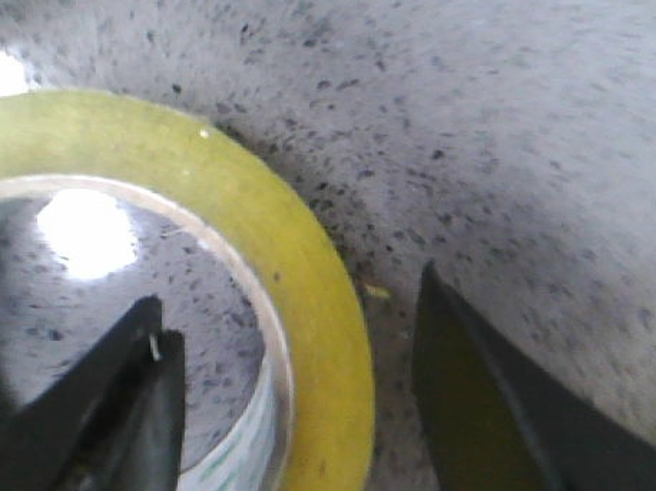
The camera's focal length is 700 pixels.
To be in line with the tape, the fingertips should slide 30 mm to the left.
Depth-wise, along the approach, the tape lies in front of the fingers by 16 mm.
